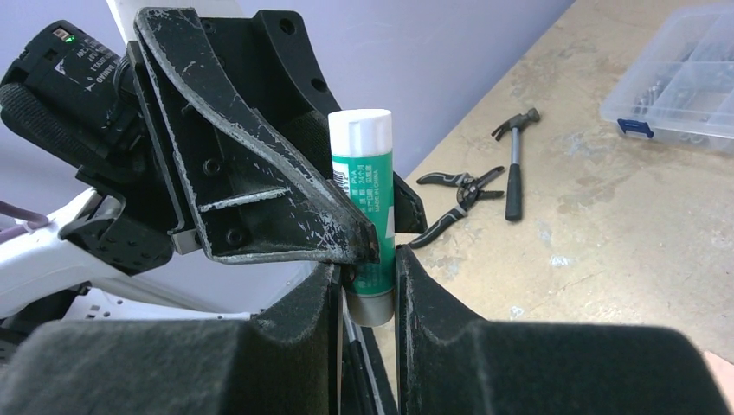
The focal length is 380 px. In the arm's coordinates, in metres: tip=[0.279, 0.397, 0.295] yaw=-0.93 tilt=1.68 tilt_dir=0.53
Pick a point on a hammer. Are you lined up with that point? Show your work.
Hammer: pixel (517, 173)
Going straight down, the gripper lands at: (369, 279)
Gap right in the picture ≈ 0.033 m
Gap up in the picture ≈ 0.303 m
Picture right, in the arm's axes = (cos(yaw), sin(yaw)) = (cos(-0.93), sin(-0.93)) = (0.598, -0.802)
Picture up, in the arm's axes = (-sin(yaw), cos(yaw)) = (0.802, 0.598)
Move = gap right × picture right + gap up × picture up = 0.033 × (0.598, -0.802) + 0.303 × (0.802, 0.598) = (0.263, 0.155) m
New position = tip + move = (0.279, 0.397) + (0.263, 0.155) = (0.542, 0.552) m
Distance to move = √(0.263² + 0.155²) = 0.305 m
Lined up (within 0.02 m)? 0.305 ≥ 0.02, so no
